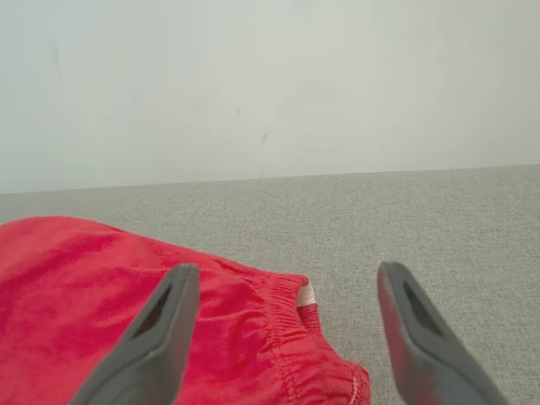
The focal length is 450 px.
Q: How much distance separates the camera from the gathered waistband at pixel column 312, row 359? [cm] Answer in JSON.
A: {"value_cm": 16.3}
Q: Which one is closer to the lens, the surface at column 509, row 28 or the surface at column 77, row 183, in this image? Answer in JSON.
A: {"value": "surface at column 509, row 28"}
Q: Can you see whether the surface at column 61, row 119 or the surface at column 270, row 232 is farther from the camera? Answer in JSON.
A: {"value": "surface at column 61, row 119"}
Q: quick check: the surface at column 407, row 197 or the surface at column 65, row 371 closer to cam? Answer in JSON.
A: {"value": "surface at column 65, row 371"}
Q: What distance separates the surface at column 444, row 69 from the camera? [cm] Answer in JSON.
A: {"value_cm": 54.8}
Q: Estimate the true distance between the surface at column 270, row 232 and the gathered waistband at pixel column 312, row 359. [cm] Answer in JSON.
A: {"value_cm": 19.7}
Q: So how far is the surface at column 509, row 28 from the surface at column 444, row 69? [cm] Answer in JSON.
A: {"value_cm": 8.0}
